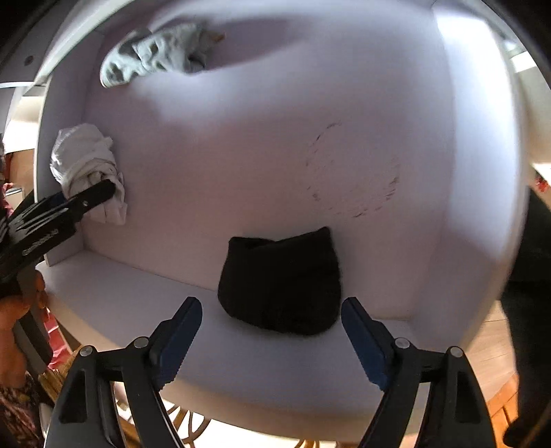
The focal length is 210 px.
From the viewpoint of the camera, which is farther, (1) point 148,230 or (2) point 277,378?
(1) point 148,230

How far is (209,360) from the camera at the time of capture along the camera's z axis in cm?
13.0

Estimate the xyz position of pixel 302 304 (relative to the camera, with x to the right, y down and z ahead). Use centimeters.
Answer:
(2.3, 5.2, 15.8)

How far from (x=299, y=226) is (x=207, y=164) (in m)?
0.092

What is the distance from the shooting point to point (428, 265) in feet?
0.515

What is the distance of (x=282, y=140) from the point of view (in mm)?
150

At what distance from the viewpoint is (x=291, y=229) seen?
0.172 m

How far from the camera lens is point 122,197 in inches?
7.12

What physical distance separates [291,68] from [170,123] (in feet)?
0.384

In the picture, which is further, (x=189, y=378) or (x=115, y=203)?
(x=115, y=203)

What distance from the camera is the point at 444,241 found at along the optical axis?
0.145m

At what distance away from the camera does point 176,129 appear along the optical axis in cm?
15.9

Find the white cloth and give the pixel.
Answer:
(86,162)

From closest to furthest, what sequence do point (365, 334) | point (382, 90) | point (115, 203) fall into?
point (365, 334) < point (382, 90) < point (115, 203)

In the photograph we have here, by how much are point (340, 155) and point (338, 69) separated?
0.244 ft

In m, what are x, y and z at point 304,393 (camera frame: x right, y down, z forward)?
(0.021, 0.102, 0.110)

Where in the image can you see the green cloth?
(155,55)

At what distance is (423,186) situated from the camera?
139mm

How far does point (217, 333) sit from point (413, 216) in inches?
7.46
